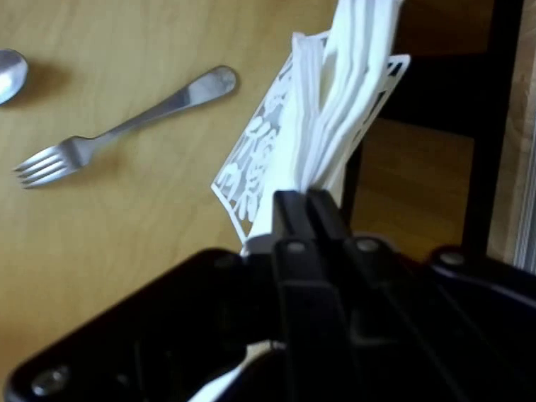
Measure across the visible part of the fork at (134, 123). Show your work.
True size ≈ 20.9 cm
Opposite edges: (19, 179), (236, 76)
Size in the image = √((236 − 19)² + (179 − 76)²) = 240 px
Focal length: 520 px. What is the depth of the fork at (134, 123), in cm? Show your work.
Distance from the camera = focal length × true size / size in the image = 520 × 20.9 / 240 = 45.3 cm
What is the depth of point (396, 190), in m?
1.325
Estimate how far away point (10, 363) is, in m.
0.487
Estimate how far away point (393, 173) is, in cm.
131.6
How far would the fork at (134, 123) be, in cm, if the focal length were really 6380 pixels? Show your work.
Distance from the camera = focal length × true size / size in the image = 6380 × 20.9 / 240 = 555.6 cm
